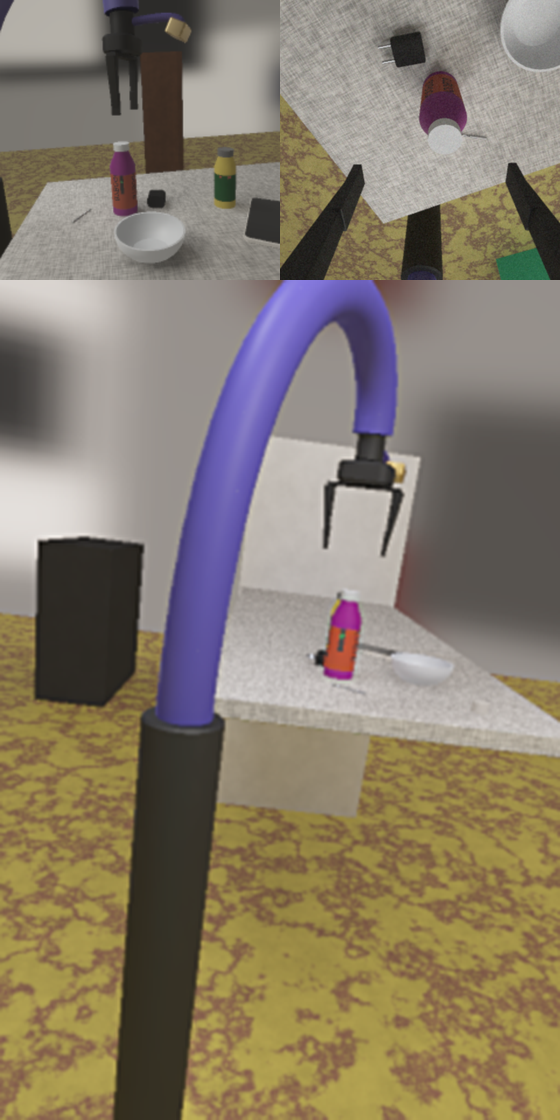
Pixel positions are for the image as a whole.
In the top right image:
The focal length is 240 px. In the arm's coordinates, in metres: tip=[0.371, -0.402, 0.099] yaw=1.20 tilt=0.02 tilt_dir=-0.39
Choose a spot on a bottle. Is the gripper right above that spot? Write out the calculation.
Bottle: at (442, 112)
Going straight down, the gripper lands at: (433, 129)
Error right in the image ~ 0.008 m
Error up in the image ~ 0.005 m
Image right, in the arm's axes = (cos(yaw), sin(yaw)) = (cos(1.20), sin(1.20)) = (0.362, 0.932)
Image up, in the arm's axes = (-sin(yaw), cos(yaw)) = (-0.932, 0.362)
Move = error right * image right + error up * image up = 0.008 * (0.362, 0.932) + 0.005 * (-0.932, 0.362) = (-0.002, 0.009) m
Goal = tip + move = (0.371, -0.402) + (-0.002, 0.009) = (0.369, -0.393) m
Length of the move = sqrt((-0.002)**2 + 0.009**2) = 0.009 m
Lined up (within 0.02 m)? 0.009 < 0.02, so yes
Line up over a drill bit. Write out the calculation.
Drill bit: at (474, 136)
Going straight down, the gripper lands at: (433, 129)
Error right in the image ~ 0.062 m
Error up in the image ~ -0.087 m
Image right, in the arm's axes = (cos(yaw), sin(yaw)) = (cos(1.20), sin(1.20)) = (0.362, 0.932)
Image up, in the arm's axes = (-sin(yaw), cos(yaw)) = (-0.932, 0.362)
Move = error right * image right + error up * image up = 0.062 * (0.362, 0.932) + (-0.087) * (-0.932, 0.362) = (0.104, 0.026) m
Goal = tip + move = (0.371, -0.402) + (0.104, 0.026) = (0.475, -0.376) m
Length of the move = sqrt(0.104**2 + 0.026**2) = 0.107 m
Already lined up (within 0.02 m)? 0.107 >= 0.02, so no
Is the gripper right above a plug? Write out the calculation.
Plug: at (406, 49)
Going straight down, the gripper lands at: (433, 129)
Error right in the image ~ -0.032 m
Error up in the image ~ 0.047 m
Image right, in the arm's axes = (cos(yaw), sin(yaw)) = (cos(1.20), sin(1.20)) = (0.362, 0.932)
Image up, in the arm's axes = (-sin(yaw), cos(yaw)) = (-0.932, 0.362)
Move = error right * image right + error up * image up = -0.032 * (0.362, 0.932) + 0.047 * (-0.932, 0.362) = (-0.055, -0.013) m
Goal = tip + move = (0.371, -0.402) + (-0.055, -0.013) = (0.316, -0.415) m
Length of the move = sqrt((-0.055)**2 + (-0.013)**2) = 0.057 m
Lined up (within 0.02 m)? 0.057 >= 0.02, so no
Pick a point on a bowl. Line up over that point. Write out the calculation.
Bowl: at (550, 19)
Going straight down, the gripper lands at: (433, 129)
Error right in the image ~ 0.142 m
Error up in the image ~ 0.077 m
Image right, in the arm's axes = (cos(yaw), sin(yaw)) = (cos(1.20), sin(1.20)) = (0.362, 0.932)
Image up, in the arm's axes = (-sin(yaw), cos(yaw)) = (-0.932, 0.362)
Move = error right * image right + error up * image up = 0.142 * (0.362, 0.932) + 0.077 * (-0.932, 0.362) = (-0.020, 0.160) m
Goal = tip + move = (0.371, -0.402) + (-0.020, 0.160) = (0.351, -0.242) m
Length of the move = sqrt((-0.020)**2 + 0.160**2) = 0.161 m
Already lined up (within 0.02 m)? 0.161 >= 0.02, so no
